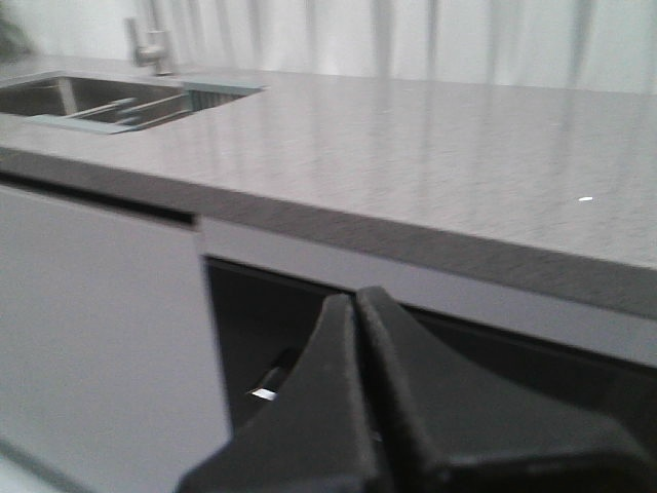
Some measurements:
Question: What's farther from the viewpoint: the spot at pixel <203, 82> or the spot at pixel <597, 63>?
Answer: spot at pixel <203, 82>

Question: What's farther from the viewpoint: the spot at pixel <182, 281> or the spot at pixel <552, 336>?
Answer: spot at pixel <182, 281>

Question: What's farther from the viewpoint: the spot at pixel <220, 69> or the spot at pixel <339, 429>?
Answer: spot at pixel <220, 69>

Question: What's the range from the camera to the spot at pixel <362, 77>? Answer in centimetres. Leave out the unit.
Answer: 106.4

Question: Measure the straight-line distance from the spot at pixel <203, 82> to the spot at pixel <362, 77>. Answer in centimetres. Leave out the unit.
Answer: 32.9

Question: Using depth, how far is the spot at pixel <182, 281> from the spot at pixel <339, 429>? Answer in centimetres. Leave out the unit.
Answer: 56.5

